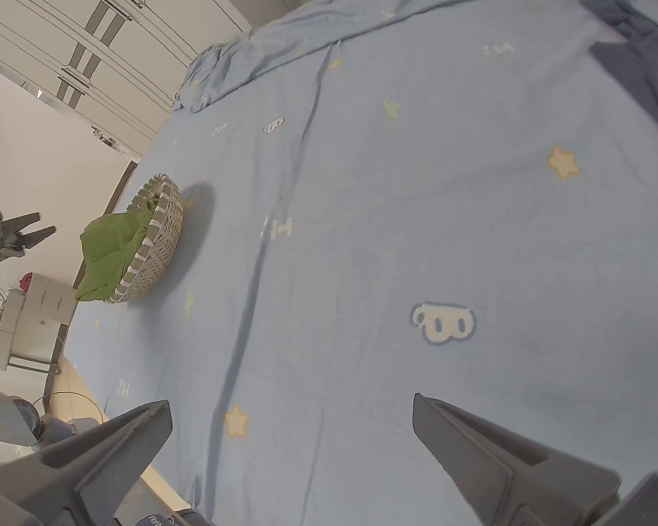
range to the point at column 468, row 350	0.193 m.
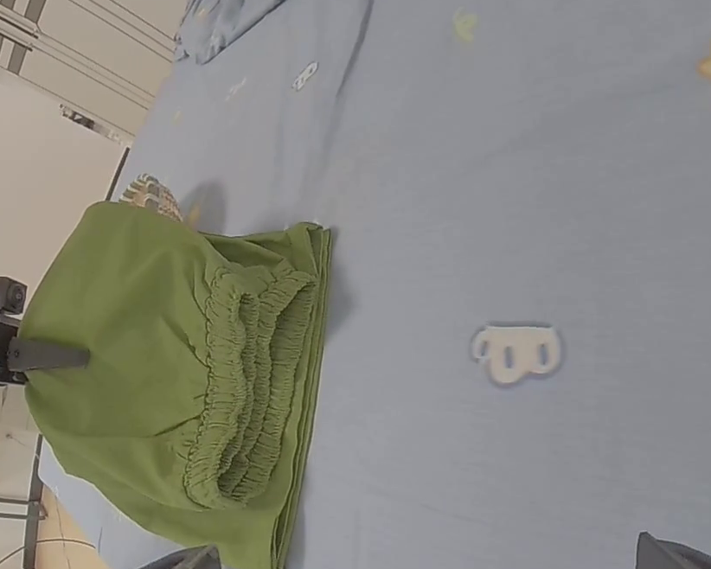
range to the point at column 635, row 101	0.219 m.
